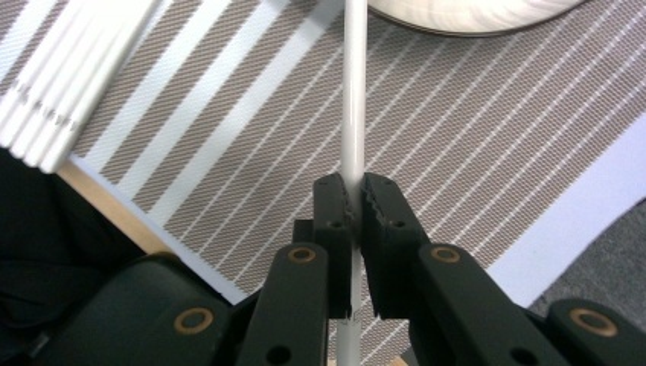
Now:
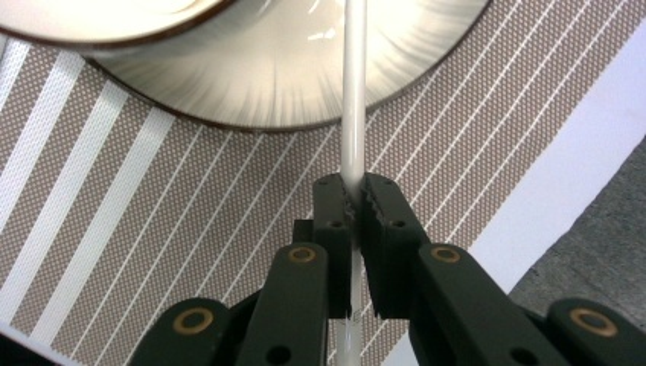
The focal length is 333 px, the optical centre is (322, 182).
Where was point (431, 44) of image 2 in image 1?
out of view
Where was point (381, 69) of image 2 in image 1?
[530, 4]
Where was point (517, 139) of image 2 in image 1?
[627, 94]
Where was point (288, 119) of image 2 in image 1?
[453, 29]
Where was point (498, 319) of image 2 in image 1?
on the gripper
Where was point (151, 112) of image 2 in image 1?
[307, 20]
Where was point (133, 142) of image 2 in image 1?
[285, 45]
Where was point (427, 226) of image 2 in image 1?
[531, 163]
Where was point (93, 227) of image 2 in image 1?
[230, 119]
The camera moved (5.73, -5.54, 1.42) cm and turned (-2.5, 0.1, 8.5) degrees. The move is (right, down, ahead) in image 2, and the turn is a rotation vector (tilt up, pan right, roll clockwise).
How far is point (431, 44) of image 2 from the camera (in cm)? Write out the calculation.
Match in image 1: out of view, so can't triangulate
Depth by eye ≈ 12.4 cm
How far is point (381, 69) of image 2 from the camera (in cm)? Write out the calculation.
Match in image 1: (530, 4)
Lens distortion: small
With the camera's turn undone = (530, 4) rotated by (2.5, -0.1, -8.5) degrees = (504, -45)
Disparity in x = 504 - 381 = 123 px
Pixels from centre = 504 - 322 = 182 px
Depth = (focal length × move right - pixels from centre × move ahead) / disparity = (333 × 5.73 - 182 × 1.42) / 123 = (1908.09 - 258.44) / 123 = 1649.65 / 123 = 13.4 cm
